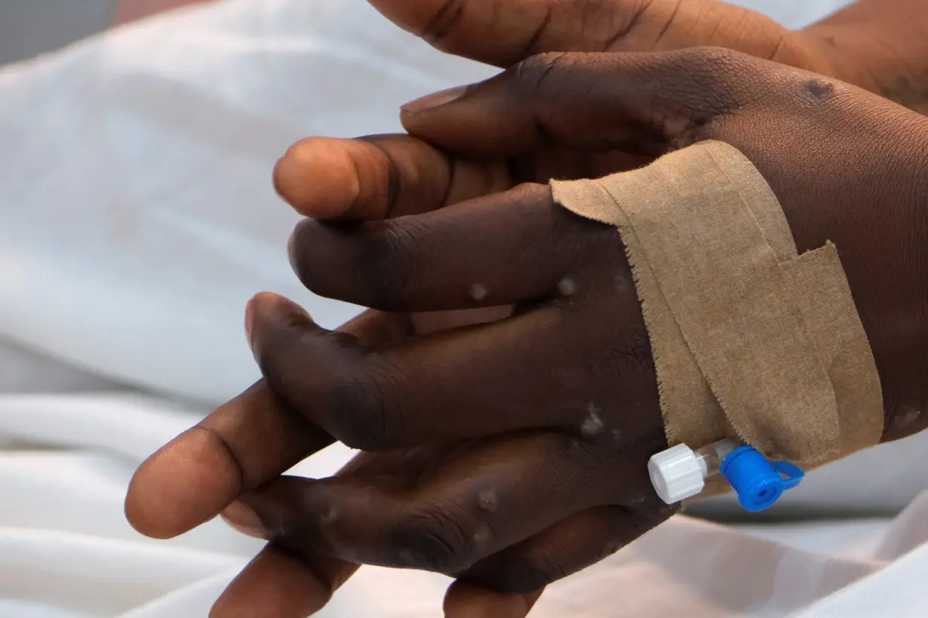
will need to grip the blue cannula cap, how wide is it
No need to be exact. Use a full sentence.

A grasp on the blue cannula cap requires a jaw opening of about 1 centimetre.

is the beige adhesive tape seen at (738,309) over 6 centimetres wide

Nope

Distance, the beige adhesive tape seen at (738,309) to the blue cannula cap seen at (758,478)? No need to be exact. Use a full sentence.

distance from the beige adhesive tape seen at (738,309) to the blue cannula cap seen at (758,478) is roughly 3 centimetres

